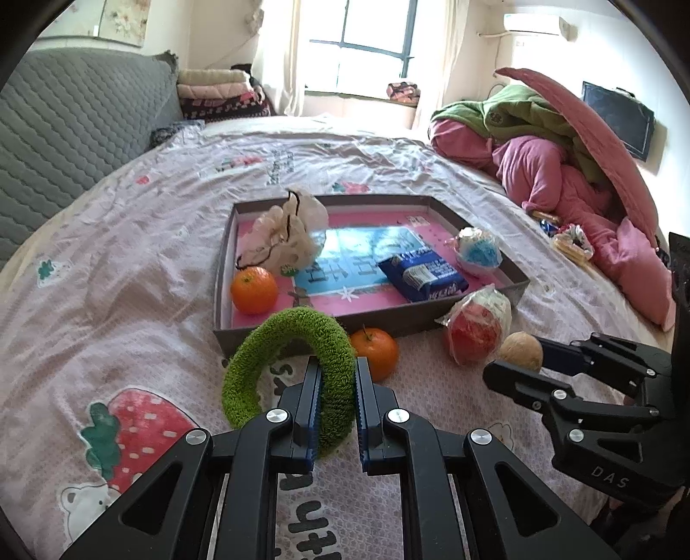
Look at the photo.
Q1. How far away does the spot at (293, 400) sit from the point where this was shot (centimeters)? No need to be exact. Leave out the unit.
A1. 9

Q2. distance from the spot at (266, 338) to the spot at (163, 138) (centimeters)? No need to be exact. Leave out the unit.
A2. 129

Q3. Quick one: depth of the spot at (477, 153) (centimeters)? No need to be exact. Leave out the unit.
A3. 78

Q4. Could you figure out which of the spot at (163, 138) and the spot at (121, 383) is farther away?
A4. spot at (163, 138)

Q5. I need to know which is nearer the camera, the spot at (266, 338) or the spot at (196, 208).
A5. spot at (266, 338)

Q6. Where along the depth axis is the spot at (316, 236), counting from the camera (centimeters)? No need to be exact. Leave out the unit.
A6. 25

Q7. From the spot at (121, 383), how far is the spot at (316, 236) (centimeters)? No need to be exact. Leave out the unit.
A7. 22

